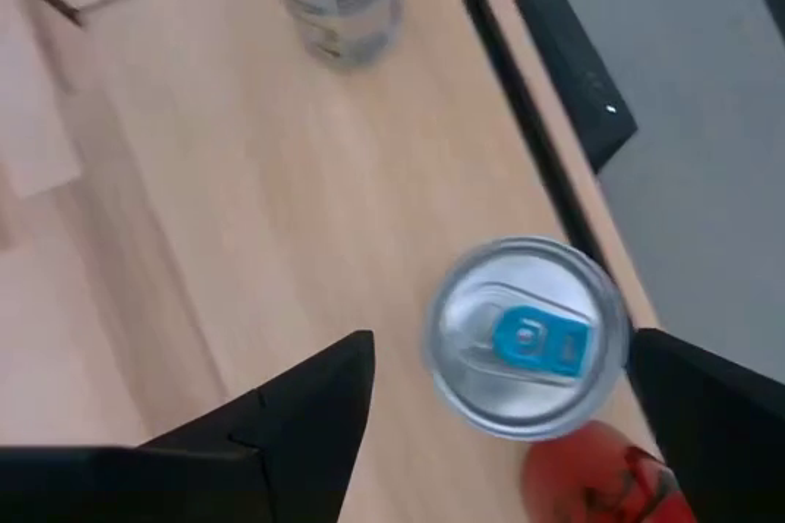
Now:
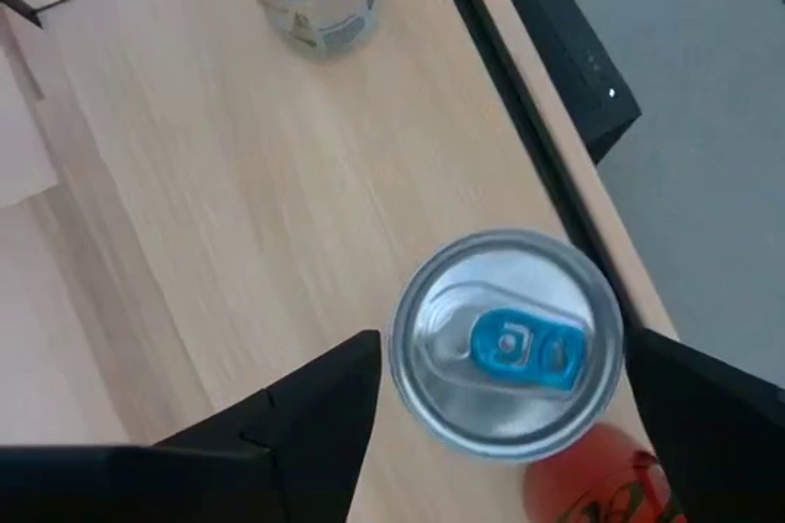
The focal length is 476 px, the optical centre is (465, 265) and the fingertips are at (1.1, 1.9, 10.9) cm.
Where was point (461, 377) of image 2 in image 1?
[483, 364]
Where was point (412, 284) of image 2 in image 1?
[441, 279]
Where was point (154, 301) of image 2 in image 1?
[172, 293]
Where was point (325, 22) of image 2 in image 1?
[352, 36]
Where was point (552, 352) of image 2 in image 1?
[564, 344]
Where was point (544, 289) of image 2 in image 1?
[557, 290]
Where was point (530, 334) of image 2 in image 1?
[545, 329]
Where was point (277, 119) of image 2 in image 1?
[301, 125]
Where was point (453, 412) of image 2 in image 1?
[474, 394]
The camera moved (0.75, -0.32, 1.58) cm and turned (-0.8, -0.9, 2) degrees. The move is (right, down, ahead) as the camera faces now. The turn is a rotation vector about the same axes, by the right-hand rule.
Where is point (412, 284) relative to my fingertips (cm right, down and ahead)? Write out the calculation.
Match in image 1: (441, 279)
Lens distortion: small
With the camera's turn undone = (441, 279) rotated by (0.8, 0.9, -2) degrees = (449, 273)
Shift in x = 449 - 412 = 37 px
Pixels from centre = 449 - 465 = -16 px
Depth = (focal length * move right - pixels from centre * move ahead) / shift = (476 * 0.75 - (-16) * 1.58) / 37 = (357 - (-25.28)) / 37 = 382.28 / 37 = 10.3 cm
Right of the camera = (x - centre x) * depth / focal length = (412 - 465) * 10.3 / 476 = -1.1 cm
Down from the camera = (y - centre y) * depth / focal length = (284 - 265) * 10.3 / 476 = 0.4 cm
Offset = (right, down, depth) - fingertips = (-1.1, 0.4, 10.3) - (1.1, 1.9, 10.9) = (-2.2, -1.5, -0.6) cm
Between the fingers? maybe
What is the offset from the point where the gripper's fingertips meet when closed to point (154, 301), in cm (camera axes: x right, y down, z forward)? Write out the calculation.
Match in image 1: (172, 293)
Lens distortion: small
With the camera's turn undone = (172, 293) rotated by (0.8, 0.9, -2) degrees = (183, 296)
Shift in x = 183 - 154 = 29 px
Pixels from centre = 183 - 465 = -282 px
Depth = (focal length * move right - pixels from centre * move ahead) / shift = (476 * 0.75 - (-282) * 1.58) / 29 = (357 - (-445.56)) / 29 = 802.56 / 29 = 27.7 cm
Right of the camera ~ -18.3 cm
Down from the camera ~ 2.1 cm
Offset = (right, down, depth) - fingertips = (-18.3, 2.1, 27.7) - (1.1, 1.9, 10.9) = (-19.4, 0.2, 16.8) cm
Between the fingers? no
